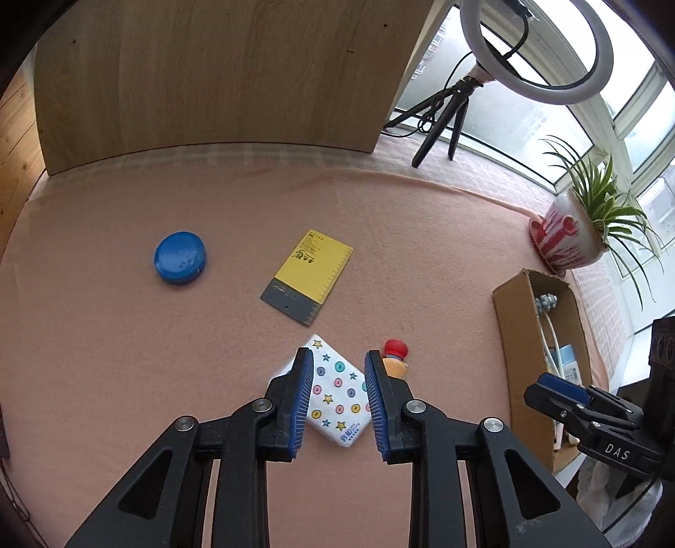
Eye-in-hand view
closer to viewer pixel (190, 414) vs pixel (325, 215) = pixel (190, 414)
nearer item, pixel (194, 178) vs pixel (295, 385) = pixel (295, 385)
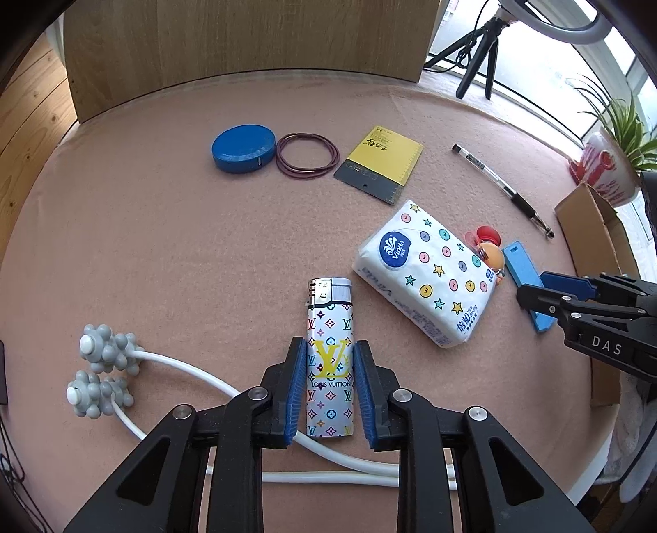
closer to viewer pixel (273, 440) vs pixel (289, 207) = pixel (273, 440)
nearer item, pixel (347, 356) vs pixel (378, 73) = pixel (347, 356)
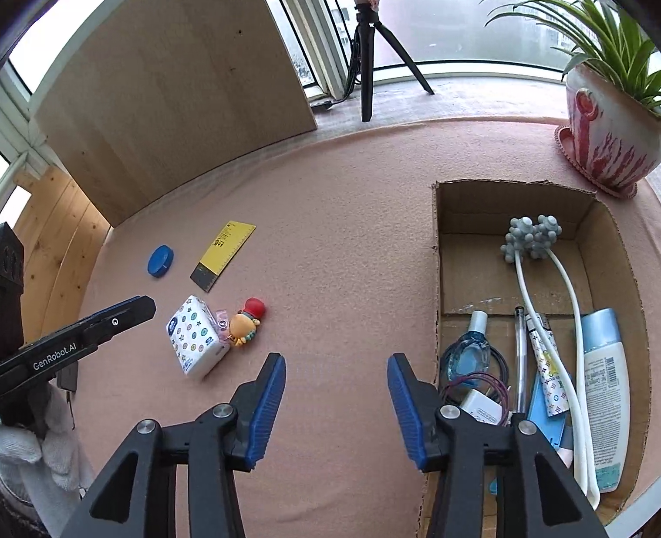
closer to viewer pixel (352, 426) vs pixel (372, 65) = pixel (352, 426)
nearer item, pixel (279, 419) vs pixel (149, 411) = pixel (279, 419)
